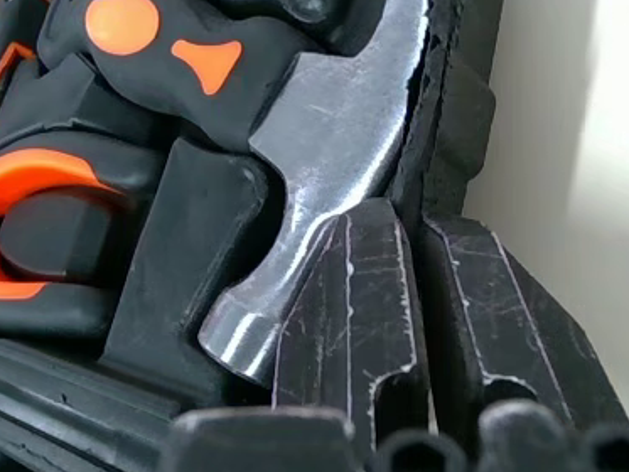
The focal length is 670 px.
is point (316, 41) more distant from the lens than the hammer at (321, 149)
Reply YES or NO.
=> YES
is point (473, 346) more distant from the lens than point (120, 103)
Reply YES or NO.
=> NO
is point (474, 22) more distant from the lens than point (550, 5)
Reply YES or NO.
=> NO
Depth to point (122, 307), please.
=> 5.6 inches
